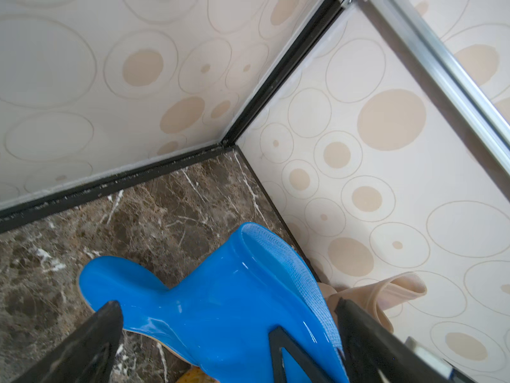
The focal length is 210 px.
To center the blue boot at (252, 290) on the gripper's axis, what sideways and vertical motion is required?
right: 0.023 meters and down: 0.077 meters
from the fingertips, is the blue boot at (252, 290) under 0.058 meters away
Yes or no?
no
